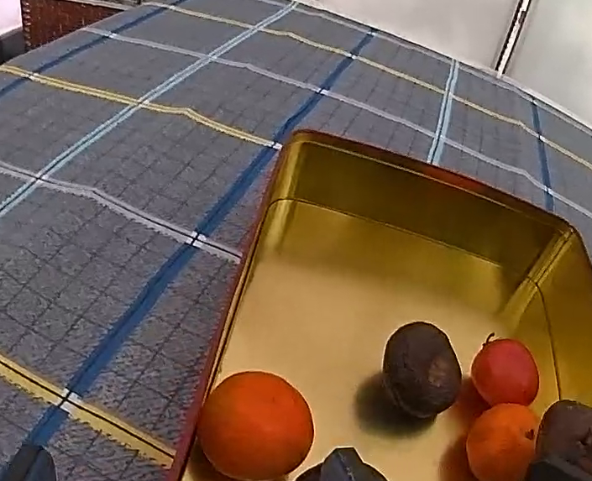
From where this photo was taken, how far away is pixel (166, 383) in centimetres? 19.5
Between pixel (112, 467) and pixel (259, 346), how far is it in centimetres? 8.2
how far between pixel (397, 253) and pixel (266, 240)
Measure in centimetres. 7.5
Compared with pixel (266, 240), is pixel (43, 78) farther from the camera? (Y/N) Y
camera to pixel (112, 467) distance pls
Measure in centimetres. 16.3
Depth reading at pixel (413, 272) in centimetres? 27.7
